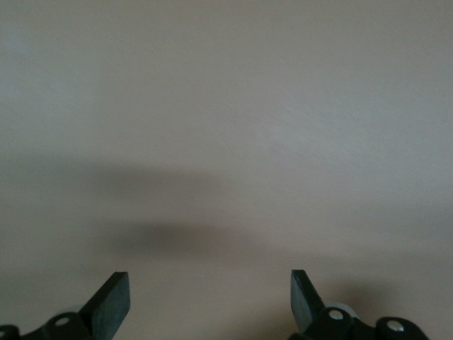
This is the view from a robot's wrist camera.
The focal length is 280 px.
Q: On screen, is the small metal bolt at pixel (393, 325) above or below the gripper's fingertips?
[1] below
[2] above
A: [1]
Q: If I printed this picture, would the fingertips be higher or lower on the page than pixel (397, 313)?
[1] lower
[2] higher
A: [2]
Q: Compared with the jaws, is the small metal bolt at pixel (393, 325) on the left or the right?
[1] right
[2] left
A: [1]
